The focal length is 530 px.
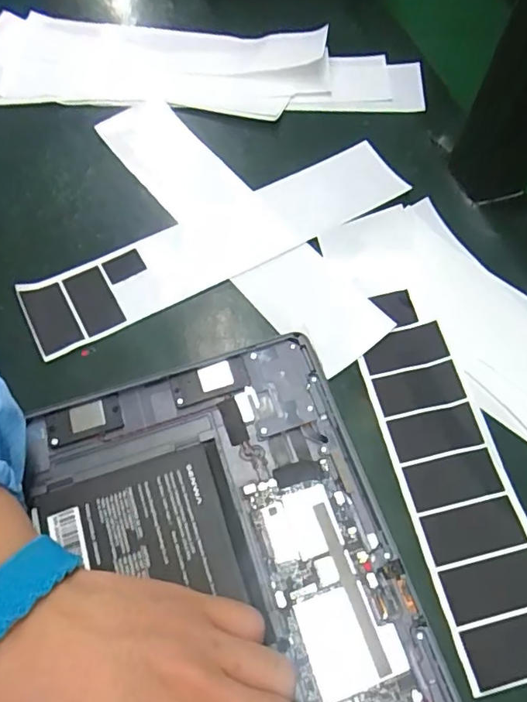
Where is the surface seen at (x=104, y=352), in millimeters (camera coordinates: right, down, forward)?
(-96, 1, 323)

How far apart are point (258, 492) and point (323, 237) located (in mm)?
180

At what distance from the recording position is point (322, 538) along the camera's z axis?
24.4 cm

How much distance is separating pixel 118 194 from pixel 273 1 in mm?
292

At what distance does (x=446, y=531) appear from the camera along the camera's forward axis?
0.27 m

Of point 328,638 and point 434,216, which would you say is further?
point 434,216

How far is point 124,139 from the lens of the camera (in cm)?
40.3

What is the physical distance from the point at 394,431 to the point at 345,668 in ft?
0.40

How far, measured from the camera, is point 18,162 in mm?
399

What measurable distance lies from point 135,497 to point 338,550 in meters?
0.10

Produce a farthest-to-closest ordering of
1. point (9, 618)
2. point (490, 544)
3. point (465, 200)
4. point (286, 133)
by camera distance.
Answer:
point (286, 133) → point (465, 200) → point (490, 544) → point (9, 618)

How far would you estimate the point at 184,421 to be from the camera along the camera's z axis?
27.2cm

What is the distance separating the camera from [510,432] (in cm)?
29.4

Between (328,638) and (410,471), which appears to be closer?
(328,638)

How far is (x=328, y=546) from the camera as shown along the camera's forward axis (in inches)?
9.55

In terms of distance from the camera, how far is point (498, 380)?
11.96 inches

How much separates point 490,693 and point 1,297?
1.131 ft

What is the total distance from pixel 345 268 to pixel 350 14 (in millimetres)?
341

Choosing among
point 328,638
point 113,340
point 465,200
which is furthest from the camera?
point 465,200

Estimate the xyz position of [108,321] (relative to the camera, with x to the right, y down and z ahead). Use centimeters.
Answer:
(-9.5, -1.8, 32.9)

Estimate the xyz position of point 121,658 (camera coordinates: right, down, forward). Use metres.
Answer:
(-0.046, 0.100, 0.175)

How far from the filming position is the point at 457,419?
29.6 cm

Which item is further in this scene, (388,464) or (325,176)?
(325,176)
